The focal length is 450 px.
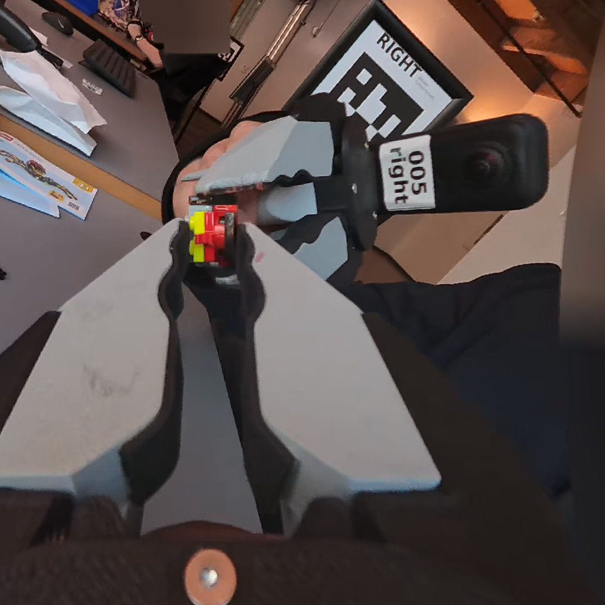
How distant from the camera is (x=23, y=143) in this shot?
478mm

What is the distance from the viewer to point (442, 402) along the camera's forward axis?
8.3 cm

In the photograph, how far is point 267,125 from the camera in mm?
171

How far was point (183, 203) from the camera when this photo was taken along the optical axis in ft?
0.80

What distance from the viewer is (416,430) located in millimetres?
77

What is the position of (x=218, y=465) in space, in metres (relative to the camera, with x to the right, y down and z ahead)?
(-0.064, 0.113, 0.320)

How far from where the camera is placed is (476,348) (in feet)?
1.40

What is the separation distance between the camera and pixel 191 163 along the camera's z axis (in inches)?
9.88

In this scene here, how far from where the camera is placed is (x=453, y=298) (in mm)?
487

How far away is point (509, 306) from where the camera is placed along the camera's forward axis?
443mm
